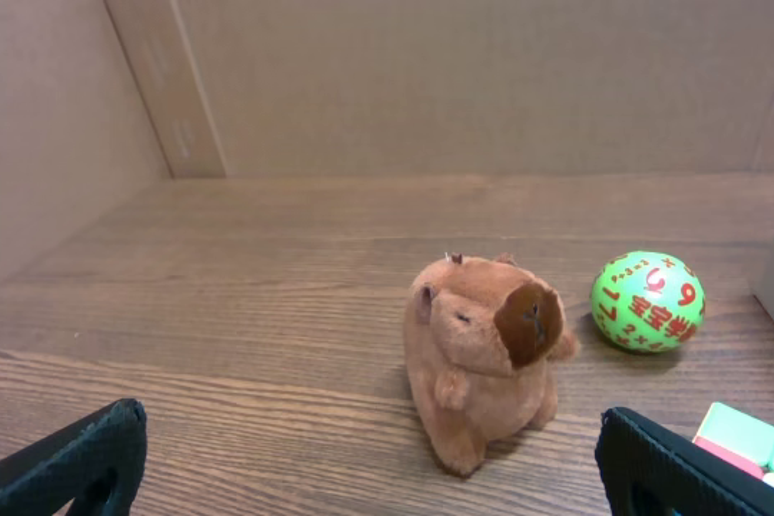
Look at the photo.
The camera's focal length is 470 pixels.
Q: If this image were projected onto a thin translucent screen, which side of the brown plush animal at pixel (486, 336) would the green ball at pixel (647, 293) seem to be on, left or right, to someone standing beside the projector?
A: Right.
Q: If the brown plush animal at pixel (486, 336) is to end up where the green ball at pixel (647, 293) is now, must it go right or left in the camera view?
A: Right.
